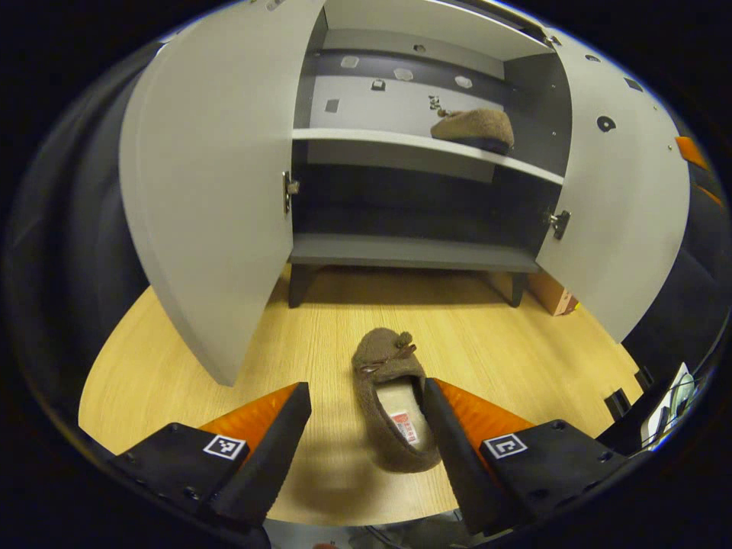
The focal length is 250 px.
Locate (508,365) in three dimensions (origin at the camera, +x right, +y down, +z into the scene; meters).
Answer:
(0.237, 0.170, 0.328)

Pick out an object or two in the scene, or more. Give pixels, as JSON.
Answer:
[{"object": "floor", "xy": [332, 396]}]

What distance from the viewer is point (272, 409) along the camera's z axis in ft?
0.33

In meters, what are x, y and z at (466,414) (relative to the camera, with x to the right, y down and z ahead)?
(0.048, 0.076, 0.092)

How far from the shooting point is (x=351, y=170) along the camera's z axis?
1.829ft

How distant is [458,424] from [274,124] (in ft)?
1.03

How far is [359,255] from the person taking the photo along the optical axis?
0.39m

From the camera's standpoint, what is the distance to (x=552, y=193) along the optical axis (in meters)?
0.36

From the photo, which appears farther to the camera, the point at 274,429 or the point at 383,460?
the point at 383,460

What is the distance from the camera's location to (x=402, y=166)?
566mm

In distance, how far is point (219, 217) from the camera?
148mm

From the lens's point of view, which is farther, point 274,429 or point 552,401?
point 552,401

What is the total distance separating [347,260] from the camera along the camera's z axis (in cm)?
38.3

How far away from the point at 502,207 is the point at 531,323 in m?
0.35

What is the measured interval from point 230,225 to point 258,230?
0.06 metres

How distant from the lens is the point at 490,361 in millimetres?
338

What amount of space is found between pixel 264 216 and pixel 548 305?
59.3cm

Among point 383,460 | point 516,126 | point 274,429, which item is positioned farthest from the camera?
point 516,126
